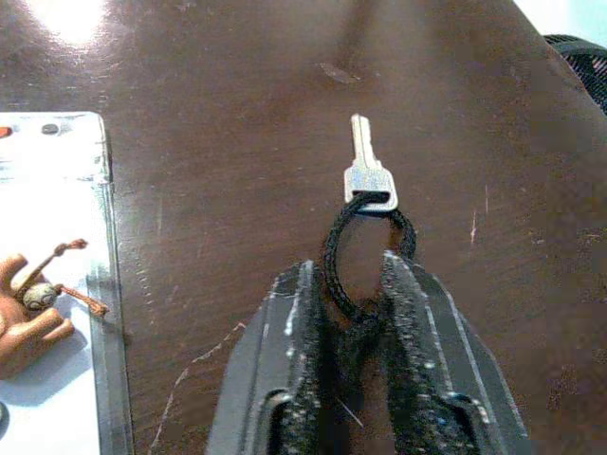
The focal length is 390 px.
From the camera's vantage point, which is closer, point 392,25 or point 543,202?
point 543,202

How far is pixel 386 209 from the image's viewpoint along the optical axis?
0.133 m

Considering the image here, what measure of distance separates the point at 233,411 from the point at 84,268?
65mm

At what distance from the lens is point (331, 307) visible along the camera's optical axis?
0.370ft

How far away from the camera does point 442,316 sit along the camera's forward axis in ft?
0.256

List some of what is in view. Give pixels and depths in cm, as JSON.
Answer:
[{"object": "silver key", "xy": [365, 171], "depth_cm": 14.0}, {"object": "laminated card", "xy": [47, 217], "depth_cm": 10.8}]

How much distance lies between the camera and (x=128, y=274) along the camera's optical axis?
0.108 metres

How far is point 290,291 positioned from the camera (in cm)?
8.7

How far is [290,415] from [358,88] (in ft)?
0.447

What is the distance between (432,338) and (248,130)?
99mm

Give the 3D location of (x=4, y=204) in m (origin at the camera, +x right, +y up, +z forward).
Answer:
(-0.085, 0.007, 0.107)

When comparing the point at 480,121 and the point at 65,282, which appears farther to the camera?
the point at 480,121

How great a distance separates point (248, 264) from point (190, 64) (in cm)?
8.7

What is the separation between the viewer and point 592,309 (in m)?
0.133

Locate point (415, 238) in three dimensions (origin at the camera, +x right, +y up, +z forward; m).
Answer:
(0.037, -0.004, 0.130)

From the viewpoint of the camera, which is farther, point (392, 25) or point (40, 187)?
point (392, 25)

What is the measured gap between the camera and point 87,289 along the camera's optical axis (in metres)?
0.101

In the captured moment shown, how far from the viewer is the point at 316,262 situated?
12.0 cm
